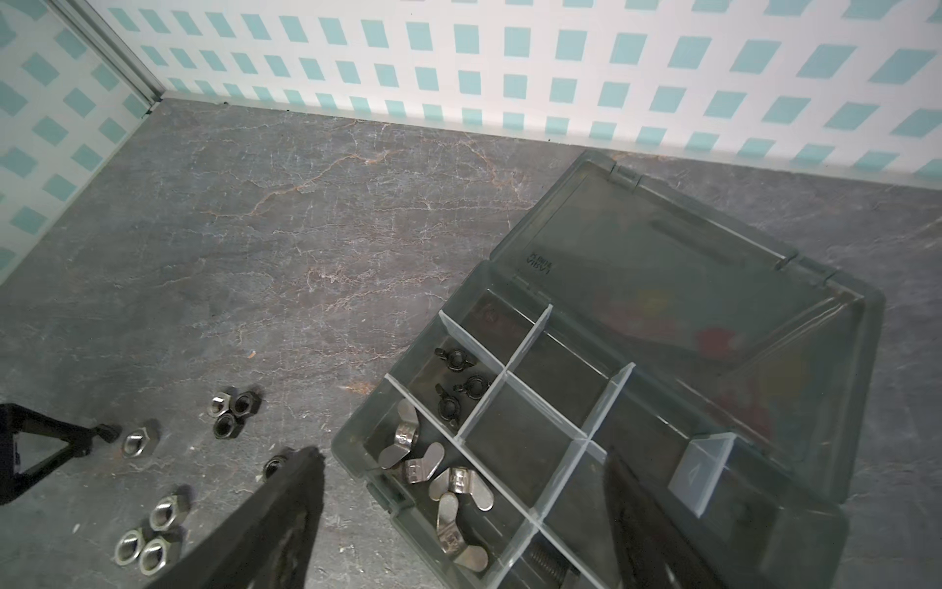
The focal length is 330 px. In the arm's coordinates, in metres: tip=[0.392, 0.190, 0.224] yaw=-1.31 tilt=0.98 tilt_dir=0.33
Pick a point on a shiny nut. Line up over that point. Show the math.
Shiny nut: at (162, 550)
Where the gripper would land: (486, 479)
Error right in the picture ≈ -0.272 m
Error up in the picture ≈ -0.051 m
Picture right, in the arm's axes = (cos(yaw), sin(yaw)) = (cos(-1.31), sin(-1.31)) = (0.258, -0.966)
Picture up, in the arm's axes = (-sin(yaw), cos(yaw)) = (0.966, 0.258)
Move = error right × picture right + error up × picture up = -0.272 × (0.258, -0.966) + (-0.051) × (0.966, 0.258) = (-0.119, 0.250) m
Target = tip + move = (0.392, 0.190) + (-0.119, 0.250) = (0.273, 0.440) m
Length of the move = √((-0.119)² + 0.250²) = 0.277 m
Lined up before moving (within 0.02 m)? 0.277 ≥ 0.02, so no
